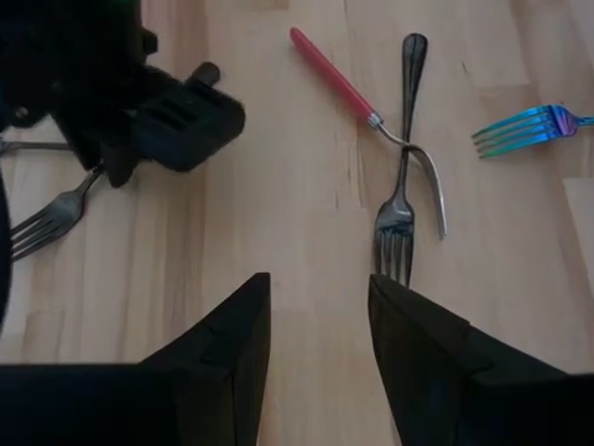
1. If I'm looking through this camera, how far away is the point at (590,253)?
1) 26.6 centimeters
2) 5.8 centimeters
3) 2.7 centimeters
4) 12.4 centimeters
1)
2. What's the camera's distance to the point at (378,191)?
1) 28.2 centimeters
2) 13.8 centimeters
1)
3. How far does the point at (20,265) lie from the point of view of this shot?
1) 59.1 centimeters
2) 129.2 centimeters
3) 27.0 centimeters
3)
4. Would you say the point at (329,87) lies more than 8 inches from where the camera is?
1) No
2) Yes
2)
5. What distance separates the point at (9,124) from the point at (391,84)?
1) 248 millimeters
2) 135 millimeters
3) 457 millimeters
1)
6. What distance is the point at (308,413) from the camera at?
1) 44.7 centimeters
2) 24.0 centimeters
2)
